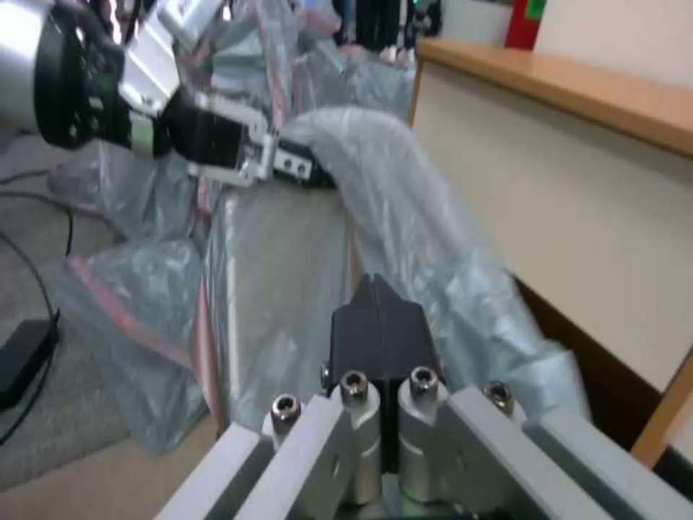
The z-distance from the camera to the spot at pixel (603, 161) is 329 mm.
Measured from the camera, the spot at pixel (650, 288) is 317 mm away.
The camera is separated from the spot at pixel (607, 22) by 587 mm.
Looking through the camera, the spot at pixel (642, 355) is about 331 mm away.
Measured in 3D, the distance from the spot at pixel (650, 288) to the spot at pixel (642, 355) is 51 mm.
